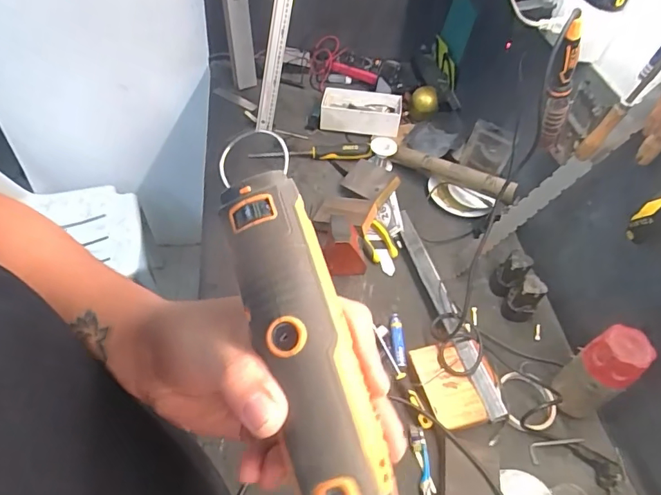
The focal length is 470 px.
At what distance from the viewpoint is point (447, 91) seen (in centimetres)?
115.9

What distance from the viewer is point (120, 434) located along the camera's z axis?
27.9 centimetres

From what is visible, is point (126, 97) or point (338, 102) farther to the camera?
point (126, 97)

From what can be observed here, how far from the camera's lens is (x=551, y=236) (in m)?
0.814

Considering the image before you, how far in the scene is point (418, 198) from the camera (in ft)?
3.052

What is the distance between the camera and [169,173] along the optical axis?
142.2cm

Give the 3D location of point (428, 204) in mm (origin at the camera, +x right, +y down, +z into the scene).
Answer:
(194, -86, 930)

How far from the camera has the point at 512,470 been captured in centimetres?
62.9

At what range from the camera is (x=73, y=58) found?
1161 millimetres

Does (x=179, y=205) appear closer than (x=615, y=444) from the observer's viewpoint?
No

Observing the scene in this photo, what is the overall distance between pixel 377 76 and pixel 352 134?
0.188 meters

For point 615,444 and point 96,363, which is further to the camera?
point 615,444

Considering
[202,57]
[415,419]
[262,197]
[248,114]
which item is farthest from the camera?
[202,57]

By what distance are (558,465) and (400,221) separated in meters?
0.447

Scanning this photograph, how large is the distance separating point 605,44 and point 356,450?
0.721 meters

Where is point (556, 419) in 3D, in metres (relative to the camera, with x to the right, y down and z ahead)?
(0.330, 0.251, 0.698)

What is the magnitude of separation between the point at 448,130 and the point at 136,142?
88.2 cm

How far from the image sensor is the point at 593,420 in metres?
0.686

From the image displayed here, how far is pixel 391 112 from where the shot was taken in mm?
1055

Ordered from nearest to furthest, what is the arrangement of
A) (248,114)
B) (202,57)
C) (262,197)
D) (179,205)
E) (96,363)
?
(262,197) < (96,363) < (248,114) < (202,57) < (179,205)

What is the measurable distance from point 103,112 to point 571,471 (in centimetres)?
132.4

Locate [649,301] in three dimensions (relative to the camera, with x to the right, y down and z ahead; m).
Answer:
(0.410, 0.069, 0.615)

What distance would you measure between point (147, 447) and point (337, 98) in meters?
0.920
